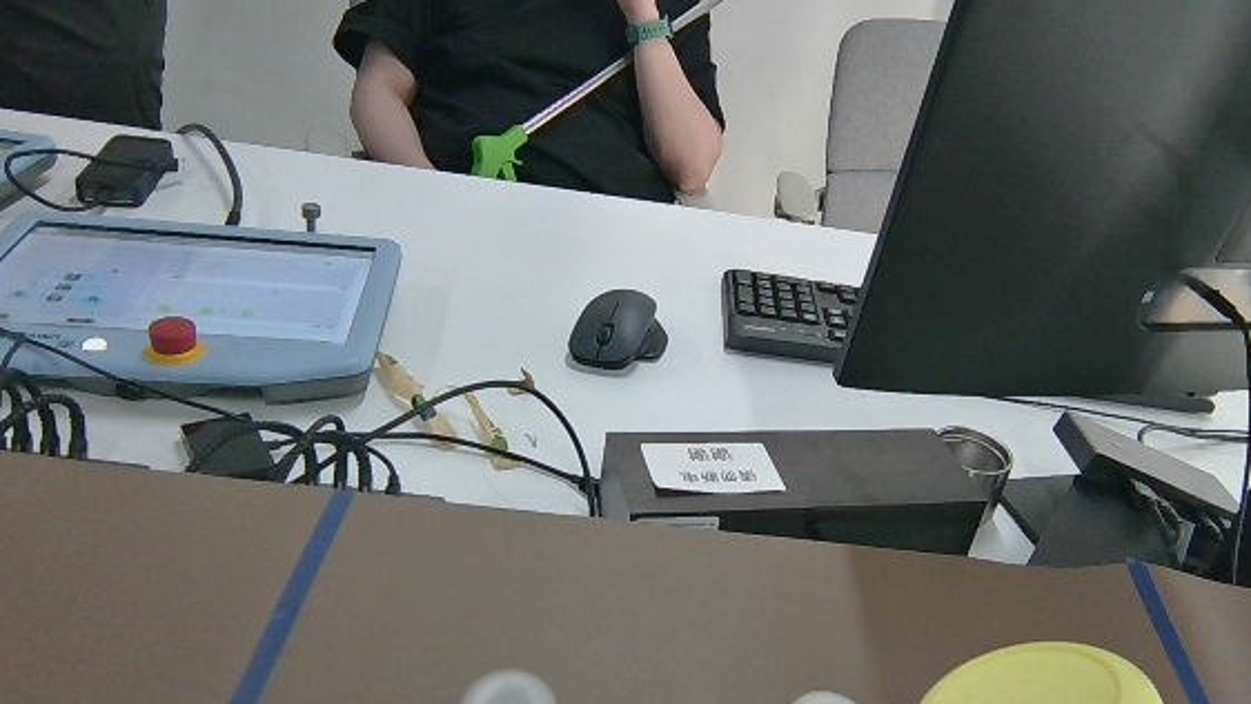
### If the camera image is displayed rotated a half-turn, which side, right or left, would the mouse be on relative to the monitor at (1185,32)?
right

### After the mouse and the monitor trade places, the mouse ends up on which side of where it started in the image, right or left?
right

### If a robot cleared objects in order of distance from the camera, nearest first, would the monitor be cleared before the mouse?
yes

### If the camera fired its flash, would the mouse catch more of that light than the monitor?
no

